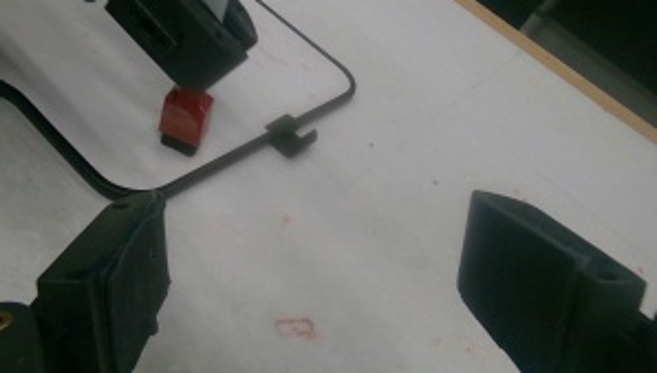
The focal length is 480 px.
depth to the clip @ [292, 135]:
22 centimeters
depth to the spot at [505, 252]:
9 centimeters
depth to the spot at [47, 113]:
17 centimeters
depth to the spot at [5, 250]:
13 centimeters
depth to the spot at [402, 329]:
18 centimeters
